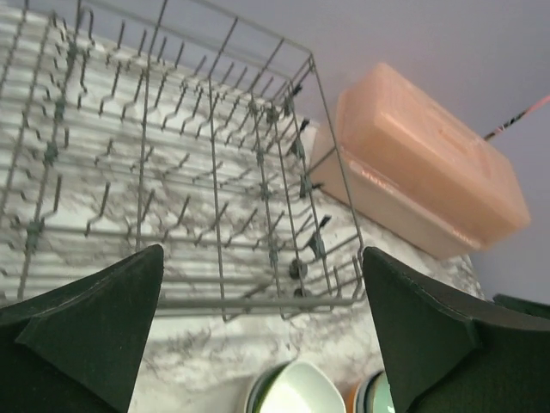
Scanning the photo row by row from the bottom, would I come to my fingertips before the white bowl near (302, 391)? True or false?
false

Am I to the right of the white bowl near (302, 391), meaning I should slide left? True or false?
false

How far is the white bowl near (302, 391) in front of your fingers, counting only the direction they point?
0.9 cm

